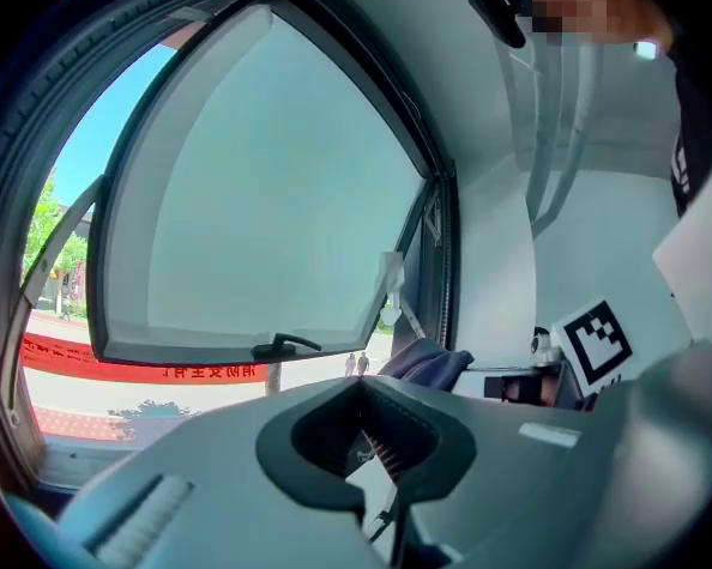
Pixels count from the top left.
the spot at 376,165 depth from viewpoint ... 49.8 cm.
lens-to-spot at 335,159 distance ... 40.2 cm.
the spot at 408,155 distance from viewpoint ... 56.7 cm.
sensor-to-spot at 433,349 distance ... 18.7 cm.
